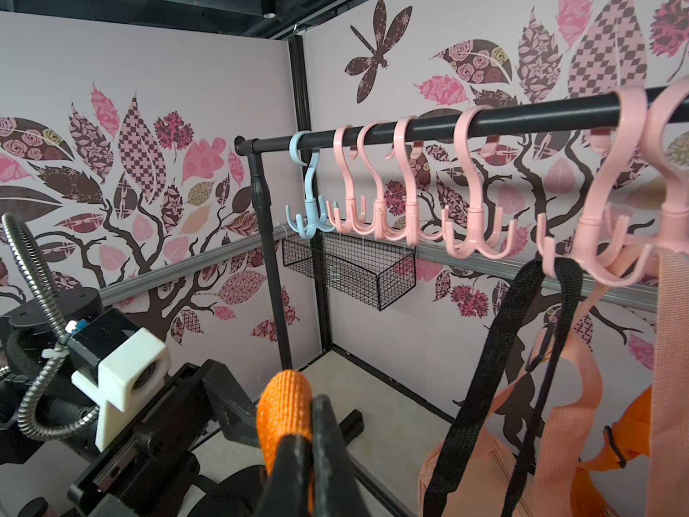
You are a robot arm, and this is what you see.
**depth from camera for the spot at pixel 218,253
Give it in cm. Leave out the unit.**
75.7

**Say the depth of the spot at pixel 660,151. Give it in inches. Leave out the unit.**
7.2

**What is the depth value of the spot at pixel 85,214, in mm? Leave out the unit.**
563

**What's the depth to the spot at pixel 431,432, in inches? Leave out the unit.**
31.9

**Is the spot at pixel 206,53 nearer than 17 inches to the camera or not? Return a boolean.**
False

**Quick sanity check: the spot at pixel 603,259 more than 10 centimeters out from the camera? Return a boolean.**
True

